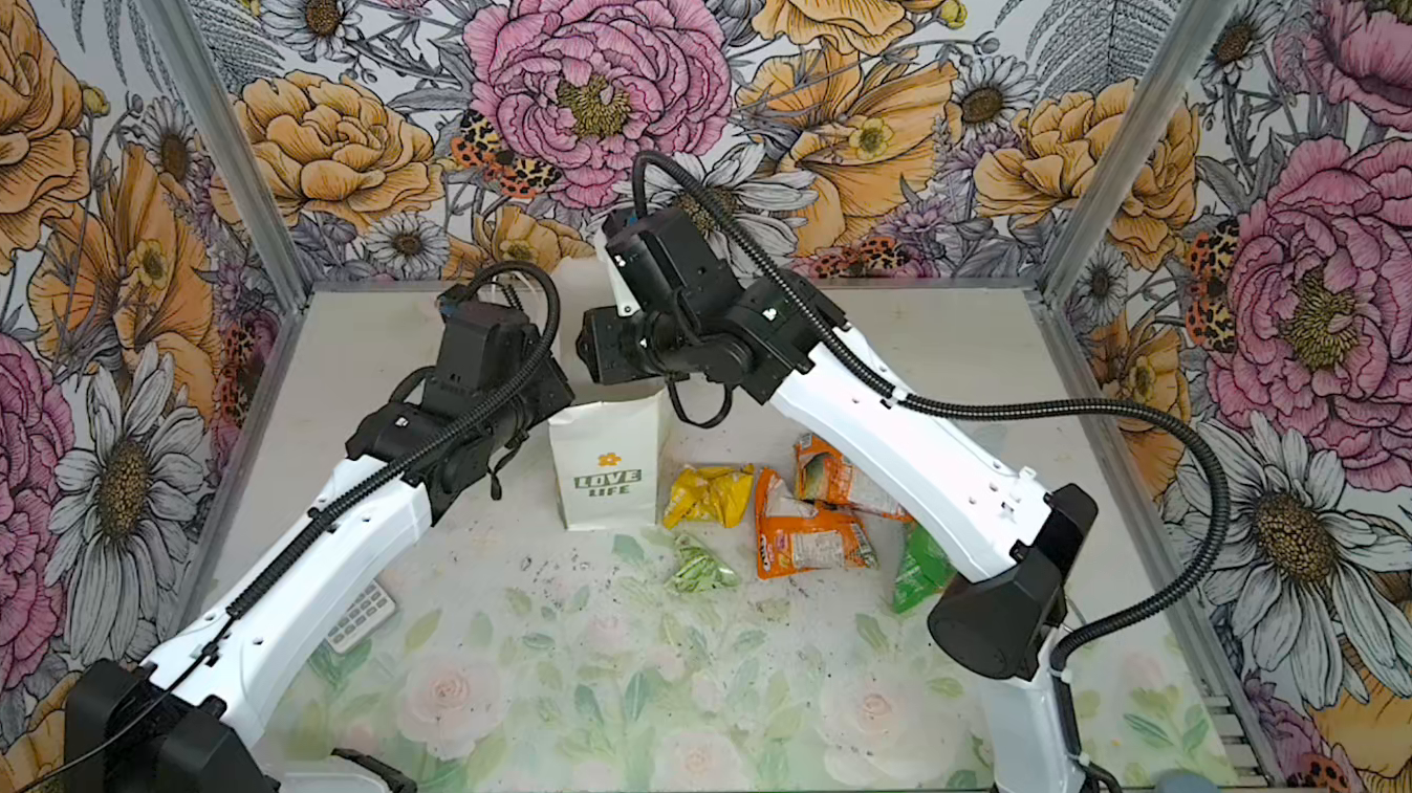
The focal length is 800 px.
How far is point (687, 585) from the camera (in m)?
0.891
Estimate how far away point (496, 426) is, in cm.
63.0
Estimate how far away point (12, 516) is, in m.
0.715
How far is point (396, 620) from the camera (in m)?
0.902
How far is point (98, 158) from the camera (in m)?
0.826
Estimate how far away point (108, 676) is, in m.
0.417
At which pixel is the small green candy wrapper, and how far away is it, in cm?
(697, 572), 89.6 cm
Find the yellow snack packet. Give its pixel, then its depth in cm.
(722, 494), 90.7 cm
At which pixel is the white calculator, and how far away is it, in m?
(374, 604), 0.896 m
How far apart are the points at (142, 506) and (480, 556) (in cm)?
38.1
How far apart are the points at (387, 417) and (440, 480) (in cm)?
6.0
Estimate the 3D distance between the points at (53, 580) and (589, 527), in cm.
53.9
